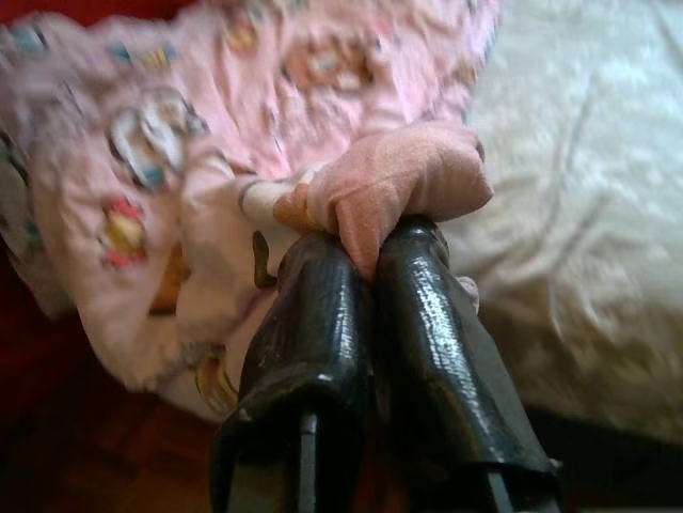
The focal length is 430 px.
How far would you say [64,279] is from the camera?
2.119 feet

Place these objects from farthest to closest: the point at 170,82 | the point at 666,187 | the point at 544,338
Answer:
the point at 170,82 > the point at 666,187 > the point at 544,338

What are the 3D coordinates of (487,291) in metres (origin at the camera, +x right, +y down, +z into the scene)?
(0.168, 0.044, 0.485)

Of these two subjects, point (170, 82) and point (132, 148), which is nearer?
point (132, 148)

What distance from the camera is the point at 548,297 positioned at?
471 millimetres

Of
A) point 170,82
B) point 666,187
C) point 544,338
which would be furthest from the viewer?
point 170,82

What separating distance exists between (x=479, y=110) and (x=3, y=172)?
29.73 inches

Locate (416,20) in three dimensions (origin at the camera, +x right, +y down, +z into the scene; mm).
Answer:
(166, -495, 906)

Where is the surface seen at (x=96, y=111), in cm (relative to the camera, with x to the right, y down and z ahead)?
(-38.5, -22.4, 67.5)

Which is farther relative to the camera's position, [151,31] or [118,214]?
[151,31]

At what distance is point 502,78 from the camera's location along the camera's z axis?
2.535 feet

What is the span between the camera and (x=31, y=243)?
0.683m

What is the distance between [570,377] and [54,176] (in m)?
0.741

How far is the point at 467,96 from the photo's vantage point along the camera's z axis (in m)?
0.724

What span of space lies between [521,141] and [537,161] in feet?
0.174

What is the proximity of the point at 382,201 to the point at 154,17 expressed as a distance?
1.067 meters

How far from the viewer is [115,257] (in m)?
0.568

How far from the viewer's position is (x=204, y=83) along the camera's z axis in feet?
2.448

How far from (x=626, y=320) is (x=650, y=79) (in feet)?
1.721

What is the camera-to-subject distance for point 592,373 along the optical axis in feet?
1.555

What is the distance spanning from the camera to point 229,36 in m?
0.886

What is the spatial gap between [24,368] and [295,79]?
0.750 metres
